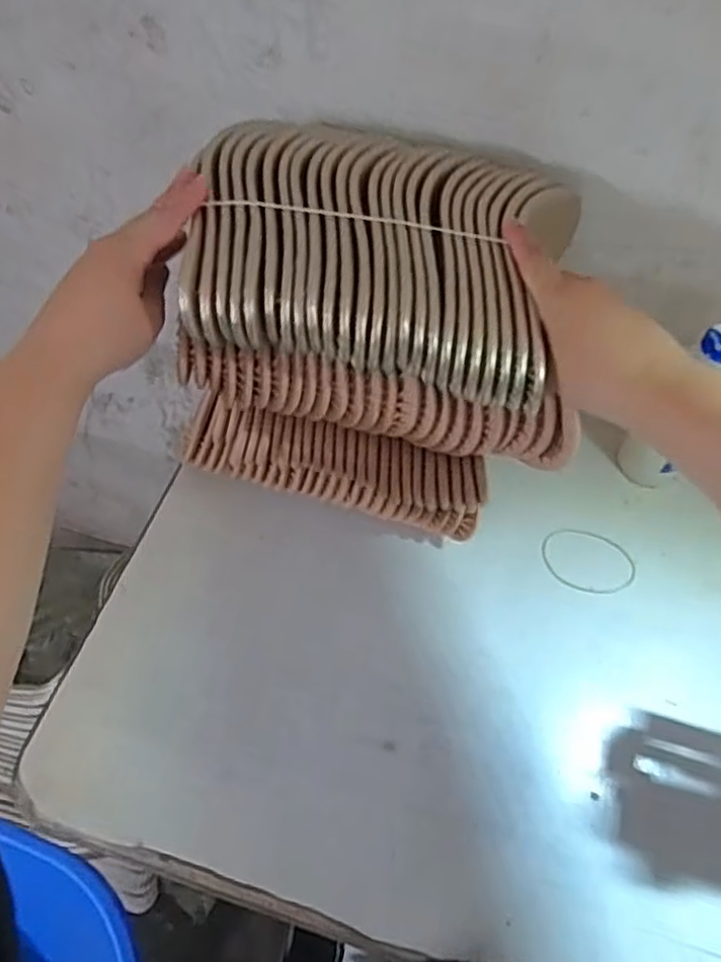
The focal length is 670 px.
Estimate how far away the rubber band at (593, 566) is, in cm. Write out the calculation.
Edges: (541, 545), (634, 579)
True span ≈ 9.0 cm
Span in the image = sqrt((634 - 541)^2 + (579 - 545)^2) = 99 px
Distance = focal length * true span / span in the image = 670 * 9.0 / 99 = 60.9 cm
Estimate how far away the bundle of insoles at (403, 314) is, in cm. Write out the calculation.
Edges: (187, 232), (575, 232)
True span ≈ 28.0 cm
Span in the image = 575 - 187 = 388 px
Distance = focal length * true span / span in the image = 670 * 28.0 / 388 = 48.4 cm
